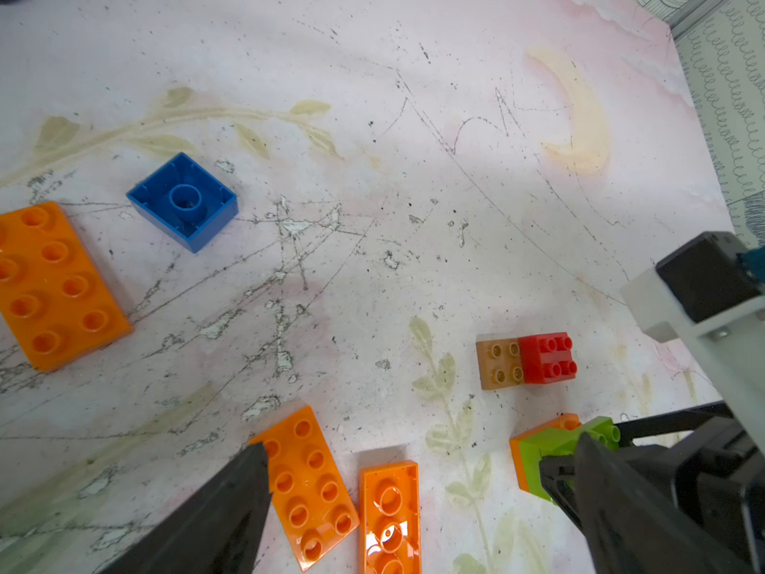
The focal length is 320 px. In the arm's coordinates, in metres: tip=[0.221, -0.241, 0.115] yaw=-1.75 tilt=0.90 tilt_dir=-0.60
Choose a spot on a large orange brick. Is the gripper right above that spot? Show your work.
Large orange brick: at (45, 284)
Going straight down, the gripper lands at: (341, 431)
Gap right in the picture ≈ -0.132 m
Gap up in the picture ≈ 0.058 m
Picture right, in the arm's axes = (cos(yaw), sin(yaw)) = (cos(-1.75), sin(-1.75)) = (-0.178, -0.984)
Picture up, in the arm's axes = (-sin(yaw), cos(yaw)) = (0.984, -0.178)
Move = gap right · picture right + gap up · picture up = -0.132 · (-0.178, -0.984) + 0.058 · (0.984, -0.178) = (0.081, 0.120) m
Goal = tip + move = (0.221, -0.241) + (0.081, 0.120) = (0.302, -0.121) m
Distance to move = √(0.081² + 0.120²) = 0.145 m
Lined up (within 0.02 m)? 0.145 ≥ 0.02, so no
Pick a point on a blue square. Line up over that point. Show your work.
Blue square: at (183, 202)
Going straight down, the gripper lands at: (341, 431)
Gap right in the picture ≈ -0.092 m
Gap up in the picture ≈ 0.104 m
Picture right, in the arm's axes = (cos(yaw), sin(yaw)) = (cos(-1.75), sin(-1.75)) = (-0.178, -0.984)
Picture up, in the arm's axes = (-sin(yaw), cos(yaw)) = (0.984, -0.178)
Move = gap right · picture right + gap up · picture up = -0.092 · (-0.178, -0.984) + 0.104 · (0.984, -0.178) = (0.119, 0.072) m
Goal = tip + move = (0.221, -0.241) + (0.119, 0.072) = (0.340, -0.169) m
Distance to move = √(0.119² + 0.072²) = 0.139 m
Lined up before the move (within 0.02 m)? 0.139 ≥ 0.02, so no
